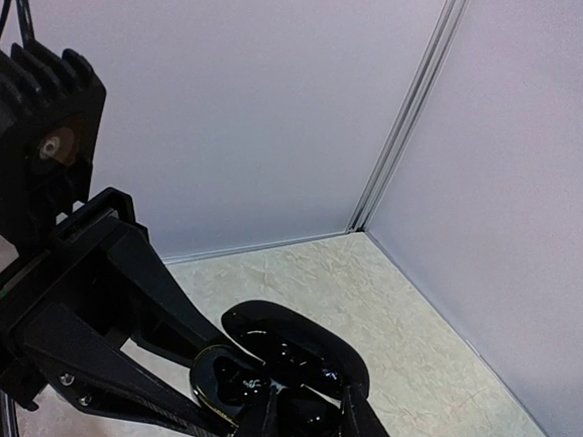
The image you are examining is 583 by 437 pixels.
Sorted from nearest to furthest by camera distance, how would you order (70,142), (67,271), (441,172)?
1. (70,142)
2. (67,271)
3. (441,172)

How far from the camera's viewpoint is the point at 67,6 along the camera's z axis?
0.276 meters

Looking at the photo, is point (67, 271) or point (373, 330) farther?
point (373, 330)

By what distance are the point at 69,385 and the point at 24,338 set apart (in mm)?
33

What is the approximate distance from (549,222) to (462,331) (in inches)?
10.87

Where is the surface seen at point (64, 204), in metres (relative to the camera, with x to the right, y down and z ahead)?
(-0.069, -0.005, 0.088)

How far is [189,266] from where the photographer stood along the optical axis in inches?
21.50

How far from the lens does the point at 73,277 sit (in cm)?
11.0

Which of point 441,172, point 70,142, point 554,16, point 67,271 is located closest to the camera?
point 70,142

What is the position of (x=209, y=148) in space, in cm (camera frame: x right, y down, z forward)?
(-12.4, -10.4, 50.0)

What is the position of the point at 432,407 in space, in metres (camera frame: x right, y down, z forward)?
(0.212, 0.287, 0.437)

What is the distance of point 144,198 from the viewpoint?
0.490 meters

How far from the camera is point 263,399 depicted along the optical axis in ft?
0.270

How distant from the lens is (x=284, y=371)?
0.336ft

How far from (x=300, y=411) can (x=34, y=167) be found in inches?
3.83

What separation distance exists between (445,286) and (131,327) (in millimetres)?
622

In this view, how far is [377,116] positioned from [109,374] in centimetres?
64.1

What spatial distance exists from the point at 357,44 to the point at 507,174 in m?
0.333

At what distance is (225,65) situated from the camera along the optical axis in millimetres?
430

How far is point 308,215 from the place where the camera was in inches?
28.15

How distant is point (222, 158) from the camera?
523 millimetres

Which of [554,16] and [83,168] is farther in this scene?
[554,16]

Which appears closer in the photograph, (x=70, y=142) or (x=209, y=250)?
(x=70, y=142)
